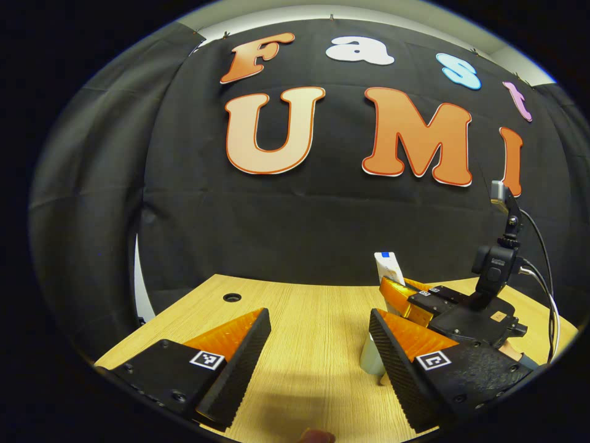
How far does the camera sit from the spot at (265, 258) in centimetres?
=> About 65.2 cm
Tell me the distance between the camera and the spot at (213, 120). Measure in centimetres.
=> About 56.5 cm
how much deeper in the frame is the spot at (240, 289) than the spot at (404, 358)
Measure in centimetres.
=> About 53.7 cm
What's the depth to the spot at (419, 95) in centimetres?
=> About 41.9 cm
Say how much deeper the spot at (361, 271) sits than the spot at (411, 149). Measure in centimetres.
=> About 13.0 cm
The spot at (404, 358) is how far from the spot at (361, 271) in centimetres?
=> About 57.6 cm
